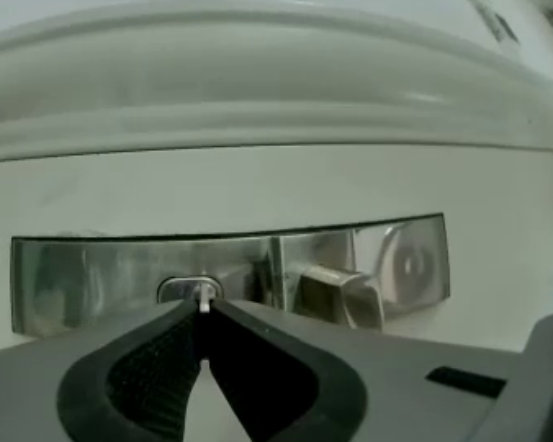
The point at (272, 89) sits 0.157 meters from the camera.
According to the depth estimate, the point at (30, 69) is 0.097 meters from the camera.
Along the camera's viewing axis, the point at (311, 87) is 0.166 meters out.
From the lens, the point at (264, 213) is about 0.160 meters away.
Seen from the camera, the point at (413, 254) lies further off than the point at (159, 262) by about 0.053 meters.
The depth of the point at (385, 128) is 0.193 meters.
